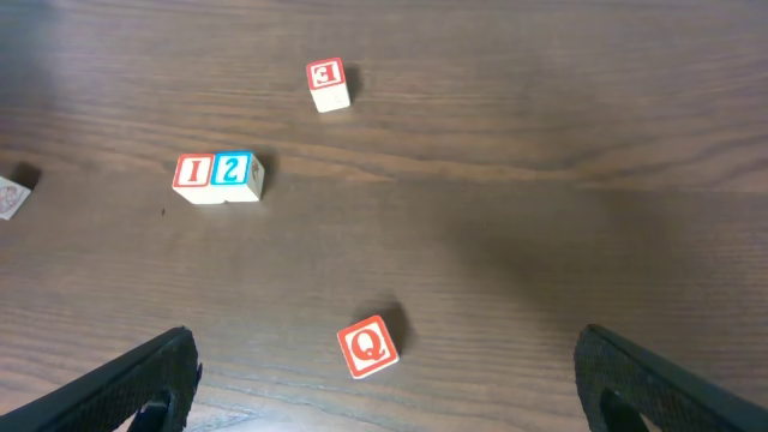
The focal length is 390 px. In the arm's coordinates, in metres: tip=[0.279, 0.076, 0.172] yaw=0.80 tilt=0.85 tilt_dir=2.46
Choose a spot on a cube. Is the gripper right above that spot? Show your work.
Cube: pixel (327, 77)
Where the gripper would land: (407, 377)
Offset right in the picture: about -0.062 m
Offset up in the picture: about 0.230 m
Picture right, in the arm's axes = (cos(yaw), sin(yaw)) = (cos(0.80), sin(0.80)) = (0.697, 0.717)
Picture up, in the arm's axes = (-sin(yaw), cos(yaw)) = (-0.717, 0.697)
Move = offset right * picture right + offset up * picture up = -0.062 * (0.697, 0.717) + 0.230 * (-0.717, 0.697) = (-0.208, 0.116) m
Goal = tip + move = (0.279, 0.076) + (-0.208, 0.116) = (0.071, 0.192) m
Length of the move = sqrt((-0.208)^2 + 0.116^2) = 0.238 m
Lined up (within 0.02 m)? 0.238 >= 0.02, so no
